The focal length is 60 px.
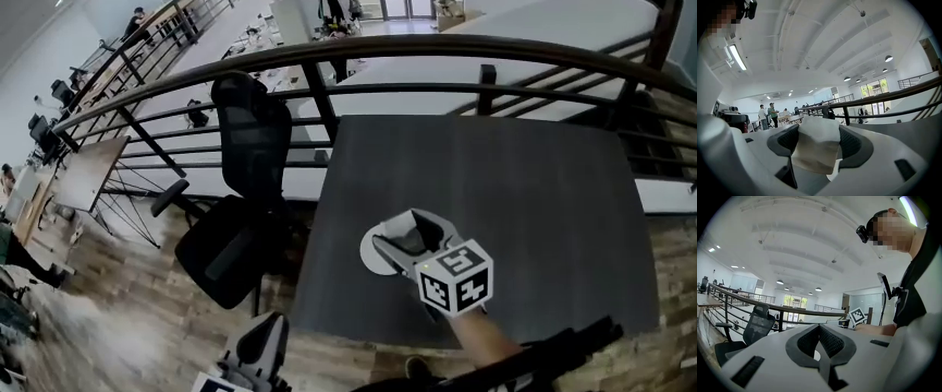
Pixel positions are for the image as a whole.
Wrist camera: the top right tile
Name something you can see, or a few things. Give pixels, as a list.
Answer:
- folded white tissue (815, 149)

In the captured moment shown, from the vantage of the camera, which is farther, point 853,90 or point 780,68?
point 853,90

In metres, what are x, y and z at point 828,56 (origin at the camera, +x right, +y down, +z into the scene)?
(0.574, -2.587, 3.175)

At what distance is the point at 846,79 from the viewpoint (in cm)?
404.6

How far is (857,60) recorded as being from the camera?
12.503 ft

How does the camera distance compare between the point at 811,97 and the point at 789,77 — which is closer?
the point at 789,77

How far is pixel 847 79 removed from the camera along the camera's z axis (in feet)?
13.437

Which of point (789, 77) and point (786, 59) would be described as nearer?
point (786, 59)

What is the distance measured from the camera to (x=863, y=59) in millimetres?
3562

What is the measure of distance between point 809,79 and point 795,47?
2.261 metres

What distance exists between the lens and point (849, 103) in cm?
73.3

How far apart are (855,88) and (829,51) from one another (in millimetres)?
5417

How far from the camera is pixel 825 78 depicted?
490.9 cm

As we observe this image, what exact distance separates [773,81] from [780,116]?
2.083 m

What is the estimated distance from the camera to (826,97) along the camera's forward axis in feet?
19.380

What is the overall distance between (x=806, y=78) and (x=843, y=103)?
3.716 m

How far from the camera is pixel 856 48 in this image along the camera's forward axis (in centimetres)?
268.7

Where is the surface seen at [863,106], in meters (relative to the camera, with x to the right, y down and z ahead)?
(6.201, 1.210, 6.819)
